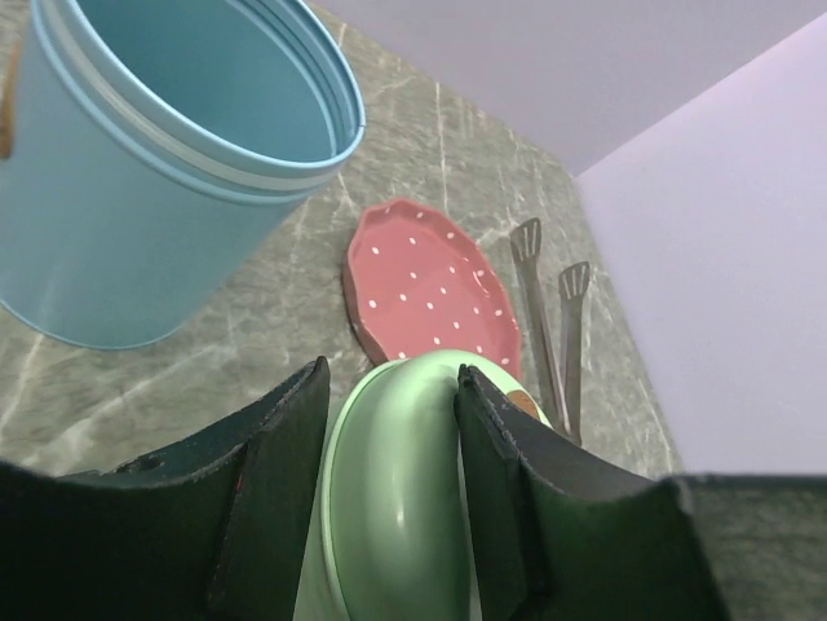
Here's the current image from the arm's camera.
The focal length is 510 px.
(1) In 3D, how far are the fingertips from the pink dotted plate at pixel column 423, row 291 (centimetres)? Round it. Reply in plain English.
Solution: Approximately 28 cm.
